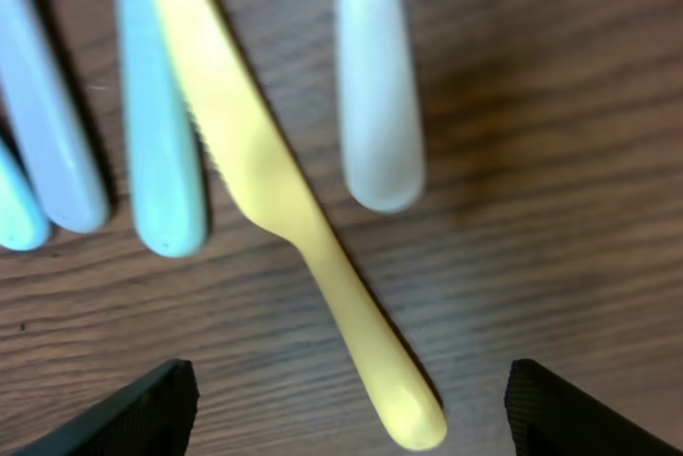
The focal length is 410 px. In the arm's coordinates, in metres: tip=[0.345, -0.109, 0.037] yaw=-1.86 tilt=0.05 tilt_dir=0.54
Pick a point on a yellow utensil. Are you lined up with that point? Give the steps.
Yellow utensil: pixel (263, 177)
Spot straight below the gripper: (350, 283)
Error right in the image ≈ -0.027 m
Error up in the image ≈ 0.035 m
Image right, in the arm's axes = (cos(yaw), sin(yaw)) = (cos(-1.86), sin(-1.86)) = (-0.285, -0.958)
Image up, in the arm's axes = (-sin(yaw), cos(yaw)) = (0.958, -0.285)
Move = error right · image right + error up · image up = -0.027 · (-0.285, -0.958) + 0.035 · (0.958, -0.285) = (0.041, 0.016) m
Goal = tip + move = (0.345, -0.109) + (0.041, 0.016) = (0.386, -0.093) m
Length of the move = √(0.041² + 0.016²) = 0.044 m
Lined up (within 0.02 m)? 0.044 ≥ 0.02, so no
